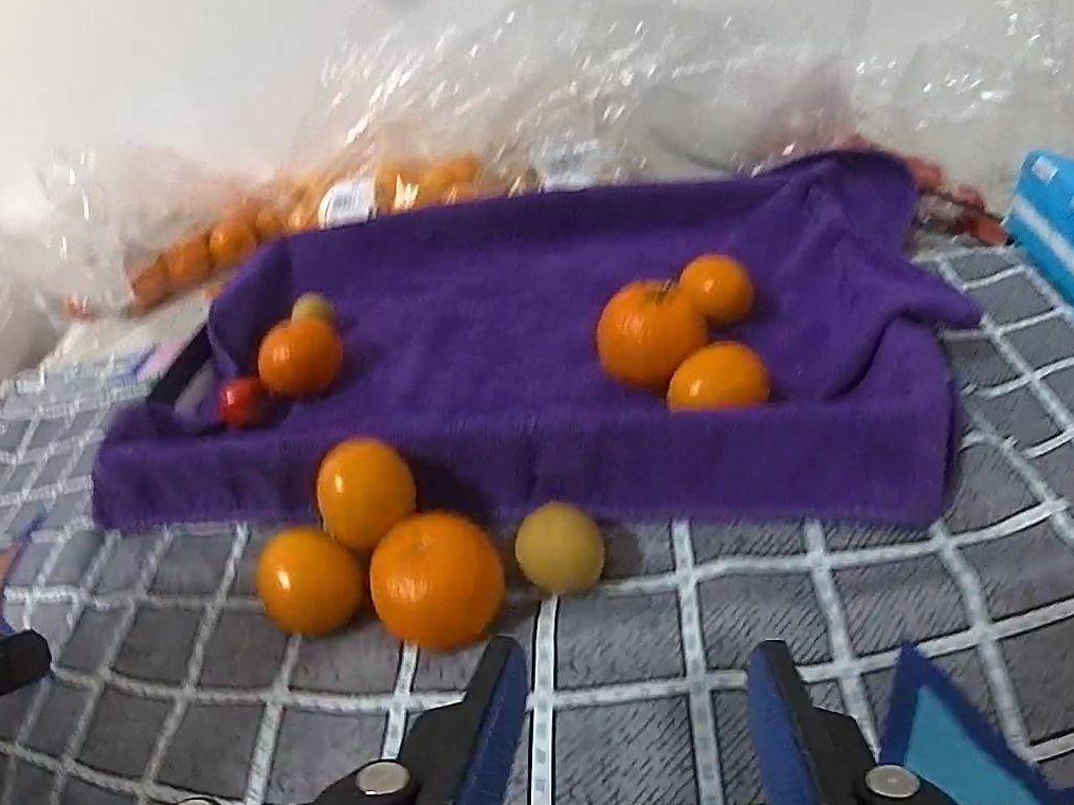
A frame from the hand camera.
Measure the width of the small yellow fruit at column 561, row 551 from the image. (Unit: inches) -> 1.0 inches
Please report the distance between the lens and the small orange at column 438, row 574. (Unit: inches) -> 6.8 inches
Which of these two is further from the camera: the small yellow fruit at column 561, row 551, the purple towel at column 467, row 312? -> the purple towel
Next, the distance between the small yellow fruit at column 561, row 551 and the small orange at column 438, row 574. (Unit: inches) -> 1.4 inches
